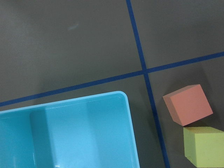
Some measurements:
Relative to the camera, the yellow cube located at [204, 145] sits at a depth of 31 cm.
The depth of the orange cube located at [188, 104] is 32 cm.
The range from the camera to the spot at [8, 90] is 40 cm.
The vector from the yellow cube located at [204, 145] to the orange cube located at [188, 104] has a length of 8 cm.
